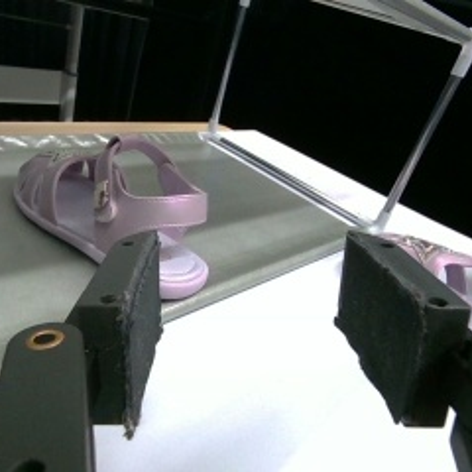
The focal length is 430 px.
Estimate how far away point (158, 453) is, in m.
0.179
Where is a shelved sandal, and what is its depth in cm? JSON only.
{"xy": [73, 197], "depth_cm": 32.7}
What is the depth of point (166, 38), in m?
1.723
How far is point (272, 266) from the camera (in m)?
0.321
